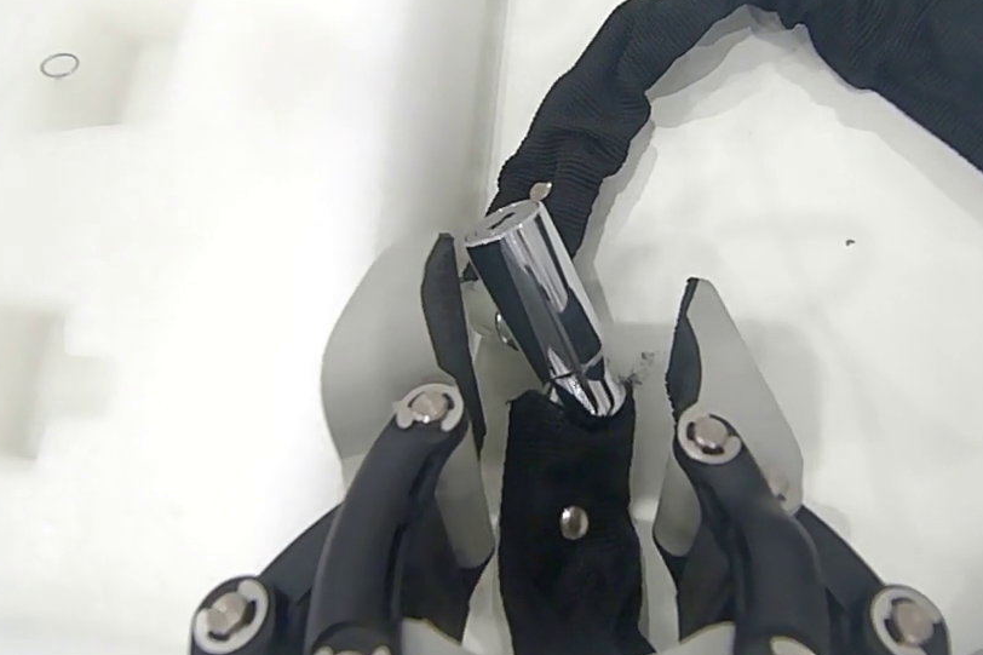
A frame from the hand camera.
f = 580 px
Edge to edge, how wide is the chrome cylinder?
roughly 1.8 centimetres

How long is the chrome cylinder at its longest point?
It's 4.5 centimetres long.

